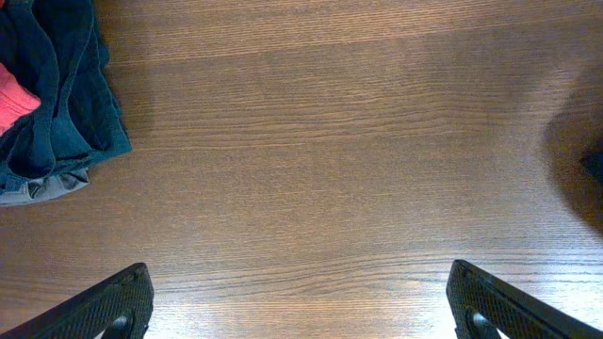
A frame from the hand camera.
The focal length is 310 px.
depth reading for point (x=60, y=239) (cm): 36.4
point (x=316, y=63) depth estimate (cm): 33.4
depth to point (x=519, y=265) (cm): 32.8
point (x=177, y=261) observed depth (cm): 35.5
